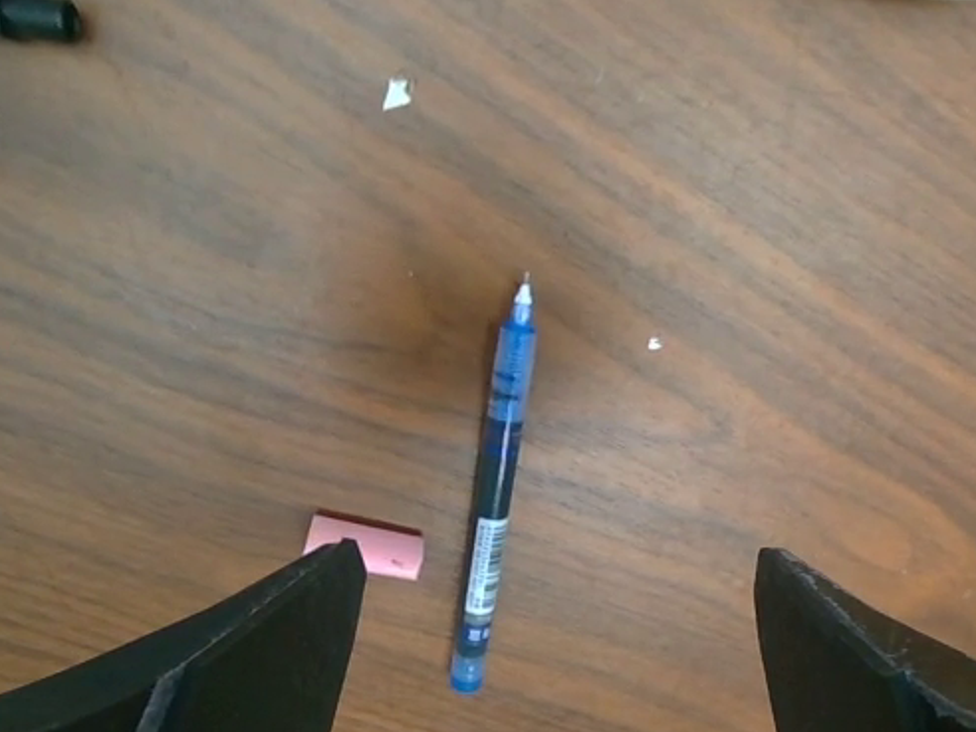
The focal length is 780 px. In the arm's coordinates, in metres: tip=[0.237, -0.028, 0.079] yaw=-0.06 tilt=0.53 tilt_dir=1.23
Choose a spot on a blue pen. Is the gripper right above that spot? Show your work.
Blue pen: pixel (516, 342)
Where the gripper would land: (525, 452)
Gap right in the image: about -0.002 m
Gap up in the image: about 0.031 m
Image right, in the arm's axes = (cos(yaw), sin(yaw)) = (cos(-0.06), sin(-0.06)) = (0.998, -0.060)
Image up, in the arm's axes = (-sin(yaw), cos(yaw)) = (0.060, 0.998)
Move = gap right * image right + gap up * image up = -0.002 * (0.998, -0.060) + 0.031 * (0.060, 0.998) = (0.000, 0.031) m
Goal = tip + move = (0.237, -0.028) + (0.000, 0.031) = (0.237, 0.003) m
Length of the move = sqrt(0.000^2 + 0.031^2) = 0.031 m
Lined up (within 0.02 m)? 0.031 >= 0.02, so no
